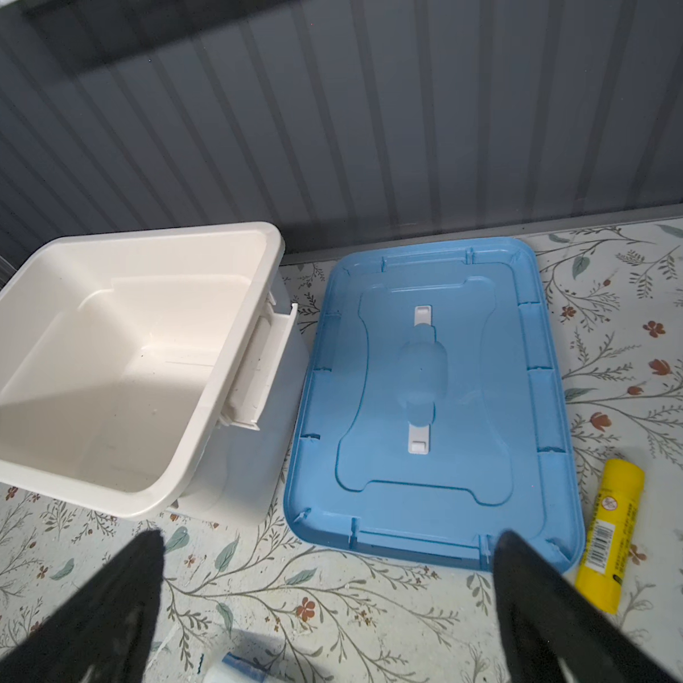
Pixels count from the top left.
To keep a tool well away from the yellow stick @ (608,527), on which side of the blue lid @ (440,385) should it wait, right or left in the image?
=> left
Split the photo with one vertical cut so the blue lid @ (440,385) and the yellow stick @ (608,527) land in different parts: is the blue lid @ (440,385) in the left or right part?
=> left
